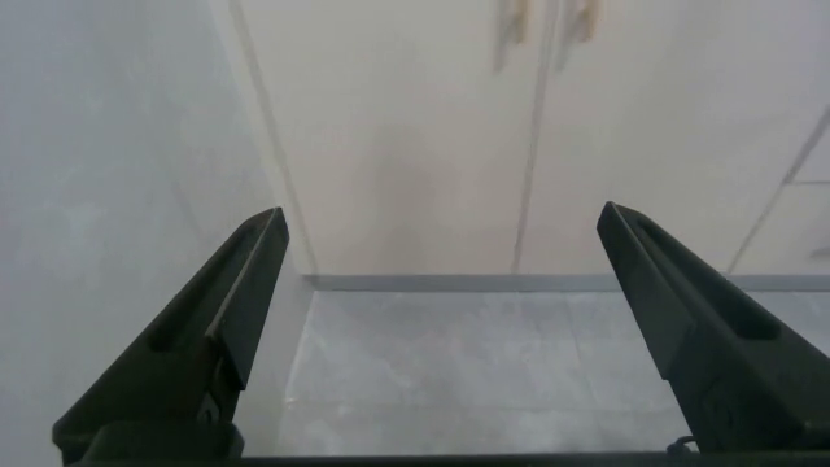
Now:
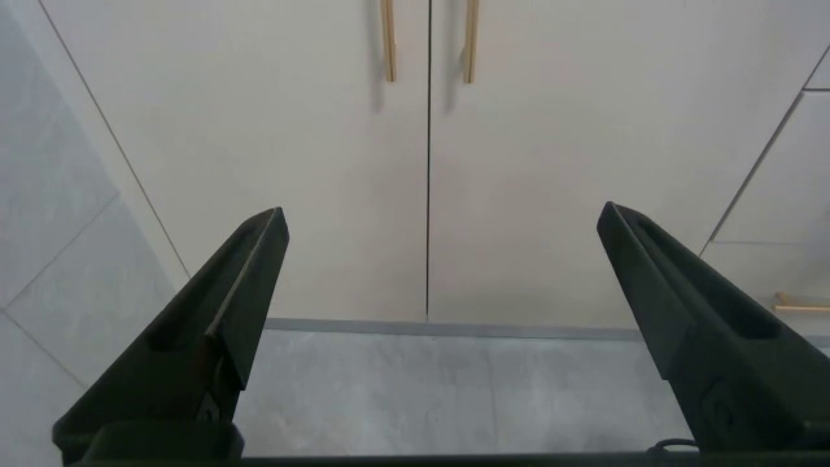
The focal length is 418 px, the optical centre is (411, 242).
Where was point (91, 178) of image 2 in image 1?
[243, 141]
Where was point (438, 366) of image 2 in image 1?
[522, 317]
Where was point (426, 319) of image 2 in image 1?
[514, 271]
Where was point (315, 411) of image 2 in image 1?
[416, 357]
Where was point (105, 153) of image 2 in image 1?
[254, 120]
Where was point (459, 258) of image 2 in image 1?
[553, 208]
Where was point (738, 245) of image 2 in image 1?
[808, 187]
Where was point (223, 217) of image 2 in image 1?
[348, 175]
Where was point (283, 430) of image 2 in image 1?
[389, 373]
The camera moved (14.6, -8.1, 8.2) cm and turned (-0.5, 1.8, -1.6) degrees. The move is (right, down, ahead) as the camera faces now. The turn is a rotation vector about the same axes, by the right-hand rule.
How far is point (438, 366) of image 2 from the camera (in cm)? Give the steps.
Match in image 1: (522, 317)
Lens distortion: small
Corrected for the turn = (522, 317) rotated by (0.5, -1.8, 1.6) degrees = (506, 316)
Disparity in x = 506 - 438 = 68 px
Pixels from centre = 506 - 411 = 95 px
Depth = (focal length * move right - pixels from centre * move ahead) / disparity = (418 * 14.6 - 95 * 8.2) / 68 = (6102.8 - 779) / 68 = 5323.8 / 68 = 78.3 cm
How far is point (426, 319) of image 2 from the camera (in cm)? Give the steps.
Match in image 1: (514, 271)
Lens distortion: small
Corrected for the turn = (514, 271) rotated by (0.5, -1.8, 1.6) degrees = (499, 270)
Disparity in x = 499 - 426 = 73 px
Pixels from centre = 499 - 411 = 88 px
Depth = (focal length * move right - pixels from centre * move ahead) / disparity = (418 * 14.6 - 88 * 8.2) / 73 = (6102.8 - 721.6) / 73 = 5381.2 / 73 = 73.7 cm
